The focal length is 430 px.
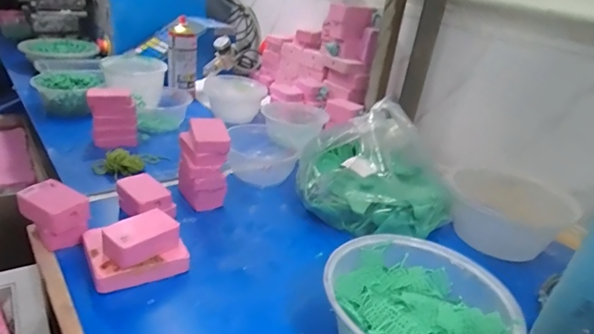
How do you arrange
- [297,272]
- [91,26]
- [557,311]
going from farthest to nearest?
[91,26]
[297,272]
[557,311]

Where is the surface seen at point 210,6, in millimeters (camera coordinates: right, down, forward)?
(-249, -461, 1223)

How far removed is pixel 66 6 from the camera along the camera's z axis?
1.186 meters

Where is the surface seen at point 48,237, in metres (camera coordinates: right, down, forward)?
(-0.277, 0.078, 0.463)

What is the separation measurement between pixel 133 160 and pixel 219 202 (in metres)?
0.174

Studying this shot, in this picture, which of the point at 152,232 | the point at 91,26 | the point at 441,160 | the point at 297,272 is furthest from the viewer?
the point at 91,26

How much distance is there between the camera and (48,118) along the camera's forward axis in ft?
2.682

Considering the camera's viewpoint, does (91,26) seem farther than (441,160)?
Yes

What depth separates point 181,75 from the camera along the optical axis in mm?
971

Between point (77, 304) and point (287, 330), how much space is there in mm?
207

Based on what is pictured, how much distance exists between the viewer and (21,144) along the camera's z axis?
0.986m

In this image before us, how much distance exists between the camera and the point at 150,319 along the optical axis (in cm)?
40.7

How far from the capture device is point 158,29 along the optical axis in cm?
118.9

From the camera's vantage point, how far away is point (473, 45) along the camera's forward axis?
0.797 meters

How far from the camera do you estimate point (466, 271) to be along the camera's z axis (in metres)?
0.430

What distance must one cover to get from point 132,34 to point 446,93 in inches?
32.23

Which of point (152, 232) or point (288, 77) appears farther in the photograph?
point (288, 77)

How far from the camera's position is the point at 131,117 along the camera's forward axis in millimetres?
728

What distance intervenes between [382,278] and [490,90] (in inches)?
20.82

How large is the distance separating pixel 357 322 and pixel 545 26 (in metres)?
0.636

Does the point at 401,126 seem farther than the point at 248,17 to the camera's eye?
No

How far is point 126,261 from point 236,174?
0.961 ft

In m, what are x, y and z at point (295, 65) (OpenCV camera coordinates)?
(-0.005, -0.245, 1.037)
